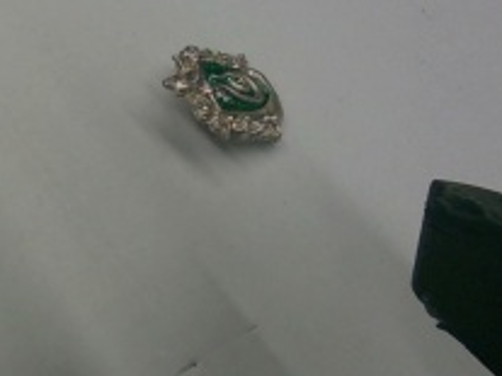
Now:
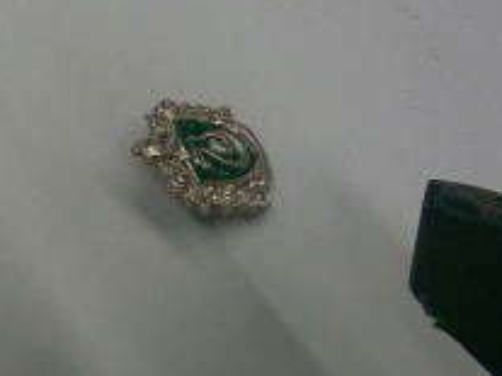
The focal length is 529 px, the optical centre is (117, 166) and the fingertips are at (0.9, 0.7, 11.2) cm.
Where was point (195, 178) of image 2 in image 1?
[217, 108]
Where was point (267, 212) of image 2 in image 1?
[279, 142]
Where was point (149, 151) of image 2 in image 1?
[177, 85]
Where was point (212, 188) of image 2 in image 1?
[231, 117]
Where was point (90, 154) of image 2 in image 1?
[122, 93]
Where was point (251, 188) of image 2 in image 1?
[265, 120]
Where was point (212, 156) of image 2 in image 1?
[231, 92]
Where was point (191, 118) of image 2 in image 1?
[212, 61]
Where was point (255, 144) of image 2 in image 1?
[268, 86]
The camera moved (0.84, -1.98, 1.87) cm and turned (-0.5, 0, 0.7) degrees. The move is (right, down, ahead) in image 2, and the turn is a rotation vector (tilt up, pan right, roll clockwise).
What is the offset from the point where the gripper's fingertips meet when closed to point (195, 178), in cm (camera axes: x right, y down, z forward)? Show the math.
In image 1: (217, 108)
Lens distortion: small
Corrected for the turn = (217, 108) rotated by (0.5, 0, -0.7) degrees = (216, 102)
Disparity in y = 102 - 178 = -76 px
Pixels from centre = 102 - 166 = -64 px
Depth = (focal length * move down - pixels from centre * move ahead) / disparity = (529 * (-1.98) - (-64) * 1.87) / (-76) = (-1047.42 - (-119.68)) / (-76) = -927.74 / (-76) = 12.2 cm
Right of the camera = (x - centre x) * depth / focal length = (195 - 117) * 12.2 / 529 = 1.8 cm
Down from the camera = (y - centre y) * depth / focal length = (178 - 166) * 12.2 / 529 = 0.3 cm
From the fingertips = (right, down, depth) - fingertips = (1.8, 0.3, 12.2) - (0.9, 0.7, 11.2) = (0.9, -0.4, 1.0) cm
Is that point where the fingertips would close? maybe
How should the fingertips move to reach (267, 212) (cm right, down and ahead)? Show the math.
In image 1: (279, 142)
Lens distortion: small
Corrected for the turn = (279, 142) rotated by (0.5, 0, -0.7) degrees = (279, 135)
Disparity in y = 135 - 212 = -77 px
Pixels from centre = 135 - 166 = -31 px
Depth = (focal length * move down - pixels from centre * move ahead) / disparity = (529 * (-1.98) - (-31) * 1.87) / (-77) = (-1047.42 - (-57.97)) / (-77) = -989.45 / (-77) = 12.9 cm
Right of the camera = (x - centre x) * depth / focal length = (267 - 117) * 12.9 / 529 = 3.7 cm
Down from the camera = (y - centre y) * depth / focal length = (212 - 166) * 12.9 / 529 = 1.1 cm
From the fingertips = (right, down, depth) - fingertips = (3.7, 1.1, 12.9) - (0.9, 0.7, 11.2) = (2.8, 0.4, 1.7) cm
Is that point where the fingertips would close? maybe
